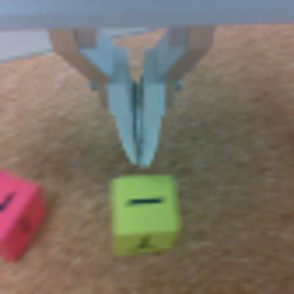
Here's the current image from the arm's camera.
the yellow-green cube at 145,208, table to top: 36 mm
